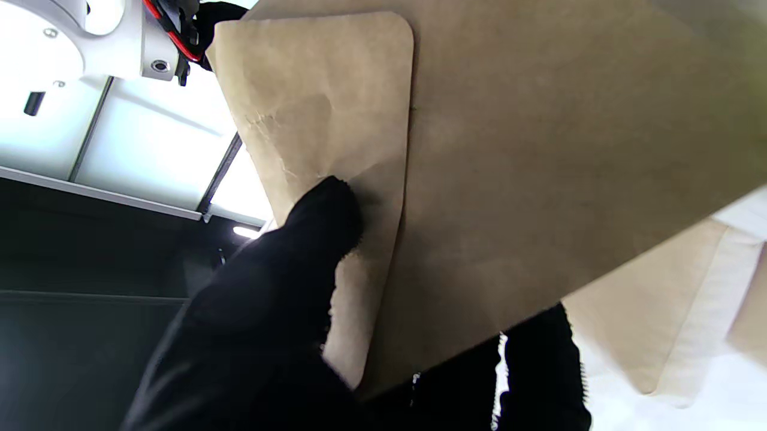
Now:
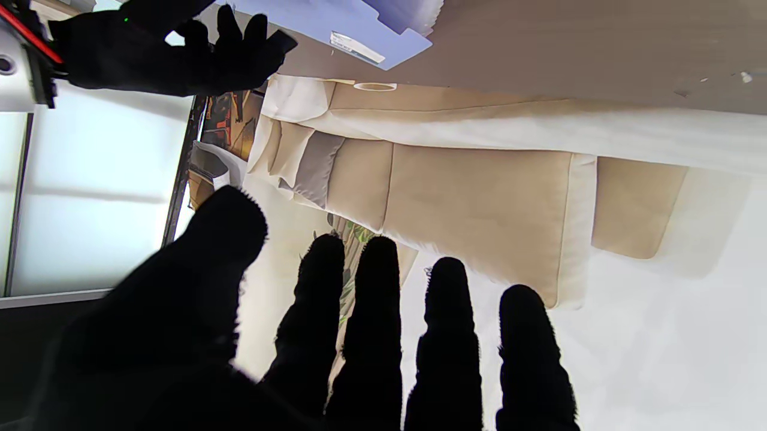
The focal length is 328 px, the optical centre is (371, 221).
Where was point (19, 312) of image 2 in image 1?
[78, 199]
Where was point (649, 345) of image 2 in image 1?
out of view
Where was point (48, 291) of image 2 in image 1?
[107, 188]
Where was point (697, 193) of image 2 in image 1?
out of view
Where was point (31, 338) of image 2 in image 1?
[81, 225]
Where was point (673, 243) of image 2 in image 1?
out of view
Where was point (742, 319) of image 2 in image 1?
out of view
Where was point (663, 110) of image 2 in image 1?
out of view
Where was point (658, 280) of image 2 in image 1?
out of view
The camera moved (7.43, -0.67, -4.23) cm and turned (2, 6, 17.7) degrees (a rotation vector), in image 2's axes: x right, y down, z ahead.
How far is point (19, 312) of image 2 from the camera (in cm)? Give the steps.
Same point in image 1: (78, 199)
Lens distortion: too large to triangulate
Estimated depth ≈ 249.3 cm
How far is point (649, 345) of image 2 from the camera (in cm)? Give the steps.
Same point in image 1: out of view, so can't triangulate
Estimated depth ≈ 35.5 cm
